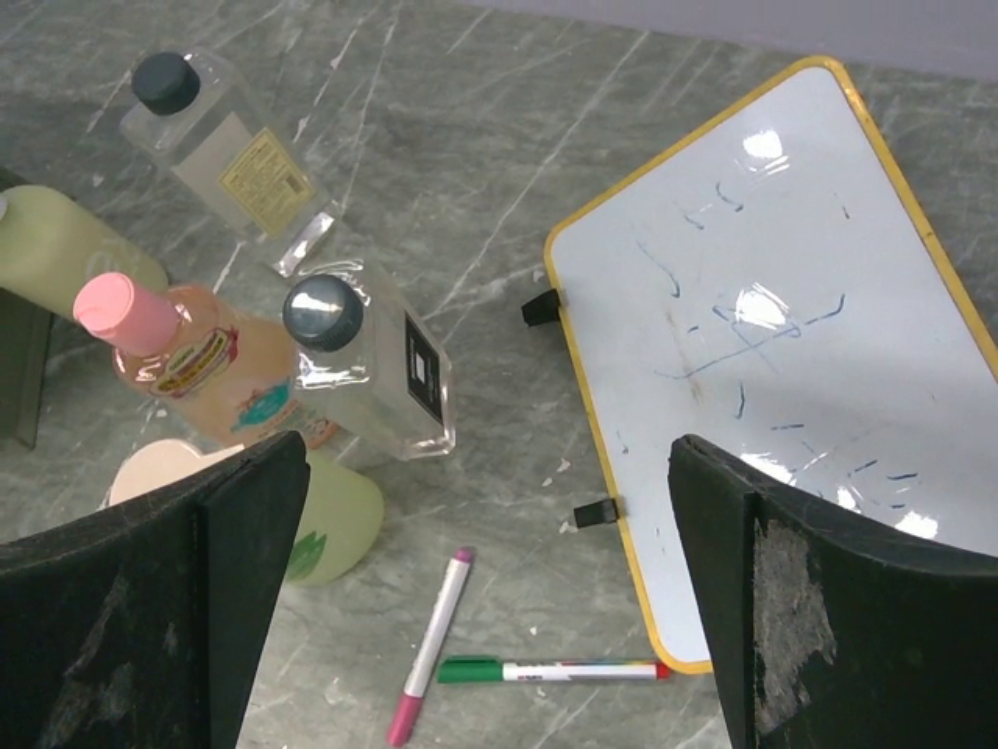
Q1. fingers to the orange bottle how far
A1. 0.224 m.

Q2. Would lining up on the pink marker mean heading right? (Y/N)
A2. N.

